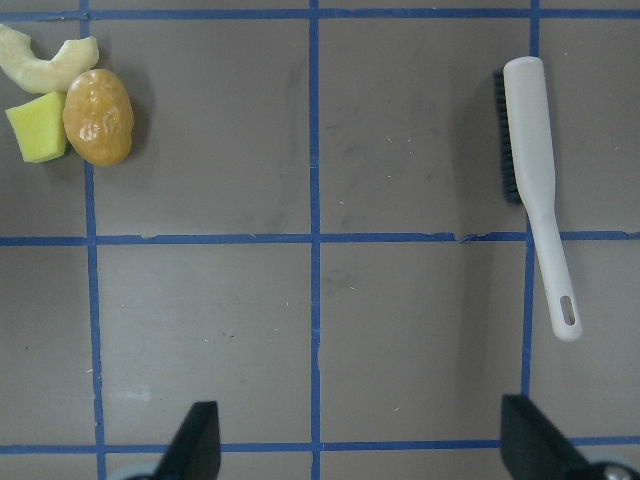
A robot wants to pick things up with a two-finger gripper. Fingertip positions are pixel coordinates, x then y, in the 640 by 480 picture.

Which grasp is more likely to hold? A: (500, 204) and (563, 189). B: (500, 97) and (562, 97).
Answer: A

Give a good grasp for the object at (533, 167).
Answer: [[503, 198], [556, 192]]

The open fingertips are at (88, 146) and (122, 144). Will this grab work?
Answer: No

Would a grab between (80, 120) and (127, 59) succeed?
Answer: No

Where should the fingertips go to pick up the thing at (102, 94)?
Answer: [[61, 116], [145, 112]]

